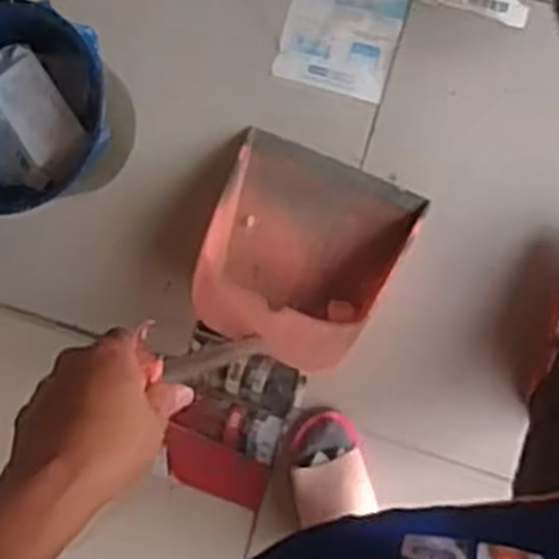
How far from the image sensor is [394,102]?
1.279m

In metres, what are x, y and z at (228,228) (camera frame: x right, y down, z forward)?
(-0.068, -0.068, 1.269)

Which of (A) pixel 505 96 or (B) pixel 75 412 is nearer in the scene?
(B) pixel 75 412

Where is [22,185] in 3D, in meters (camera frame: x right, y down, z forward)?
(-0.314, -0.113, 1.138)

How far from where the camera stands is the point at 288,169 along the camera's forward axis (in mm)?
1306

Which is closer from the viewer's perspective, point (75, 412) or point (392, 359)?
point (75, 412)

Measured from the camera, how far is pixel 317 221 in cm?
130.4

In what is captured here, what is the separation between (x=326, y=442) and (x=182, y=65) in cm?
54.3

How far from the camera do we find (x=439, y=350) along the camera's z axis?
1.303m

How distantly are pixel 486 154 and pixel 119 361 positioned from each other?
34.59 inches

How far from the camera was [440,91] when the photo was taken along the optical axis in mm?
1272

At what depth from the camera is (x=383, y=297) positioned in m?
1.283

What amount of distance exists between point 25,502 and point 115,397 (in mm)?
73

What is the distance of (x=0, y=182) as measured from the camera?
3.782 feet

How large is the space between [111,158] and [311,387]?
1.376 ft

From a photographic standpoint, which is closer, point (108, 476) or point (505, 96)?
point (108, 476)

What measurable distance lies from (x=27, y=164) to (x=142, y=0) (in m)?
0.315

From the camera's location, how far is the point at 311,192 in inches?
51.34

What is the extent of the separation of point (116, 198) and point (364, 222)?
1.125 feet

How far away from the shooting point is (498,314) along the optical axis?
1.284 metres

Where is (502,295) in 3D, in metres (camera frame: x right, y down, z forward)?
(0.290, 0.019, 1.278)
